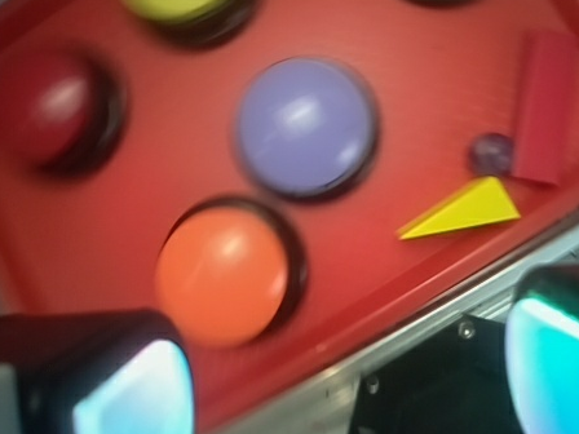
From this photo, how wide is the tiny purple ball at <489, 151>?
2.4 cm.
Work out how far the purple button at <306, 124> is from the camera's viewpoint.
23.3 cm.
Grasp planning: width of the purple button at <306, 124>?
7.9 cm.
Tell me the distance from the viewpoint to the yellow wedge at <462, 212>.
23.1 cm.
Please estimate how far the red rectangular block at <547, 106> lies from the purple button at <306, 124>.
14.2 cm.
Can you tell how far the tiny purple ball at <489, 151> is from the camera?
24.0 cm.
